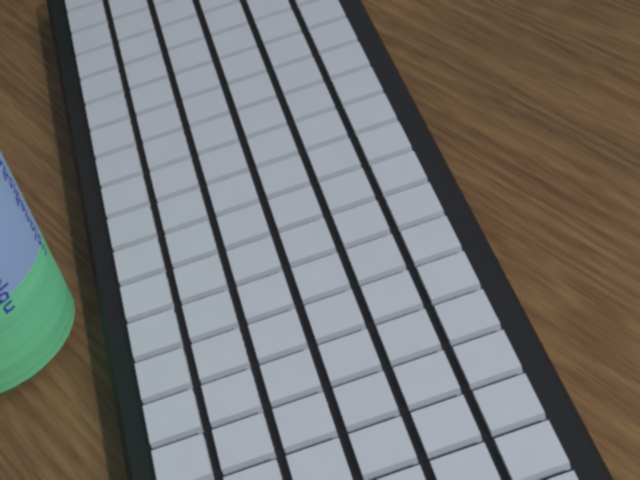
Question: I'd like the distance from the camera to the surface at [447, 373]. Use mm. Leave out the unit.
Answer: 406

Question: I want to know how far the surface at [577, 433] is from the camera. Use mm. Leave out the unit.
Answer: 383

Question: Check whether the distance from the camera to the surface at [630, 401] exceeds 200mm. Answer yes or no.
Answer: Yes

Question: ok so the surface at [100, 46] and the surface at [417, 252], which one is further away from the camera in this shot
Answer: surface at [100, 46]

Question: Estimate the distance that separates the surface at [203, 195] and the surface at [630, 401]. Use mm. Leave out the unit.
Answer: 175

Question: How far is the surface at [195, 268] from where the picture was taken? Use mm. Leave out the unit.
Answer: 466

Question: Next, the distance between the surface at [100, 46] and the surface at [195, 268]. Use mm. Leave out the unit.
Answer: 159

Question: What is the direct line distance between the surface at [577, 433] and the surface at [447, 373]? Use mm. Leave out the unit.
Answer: 43

